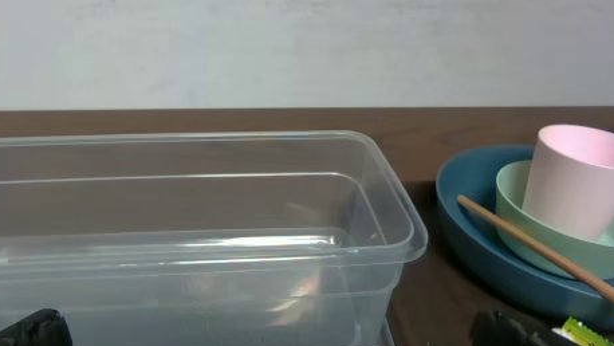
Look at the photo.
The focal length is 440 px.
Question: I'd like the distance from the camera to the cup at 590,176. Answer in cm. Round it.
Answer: 32cm or so.

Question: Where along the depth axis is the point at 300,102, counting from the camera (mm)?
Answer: Somewhere near 623mm.

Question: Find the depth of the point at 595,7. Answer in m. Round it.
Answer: Around 0.61m.

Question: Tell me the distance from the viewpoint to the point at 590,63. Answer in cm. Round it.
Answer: Looks like 65cm.

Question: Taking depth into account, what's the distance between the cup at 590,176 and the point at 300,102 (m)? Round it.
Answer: approx 0.38m

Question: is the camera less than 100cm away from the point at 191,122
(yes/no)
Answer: Yes.

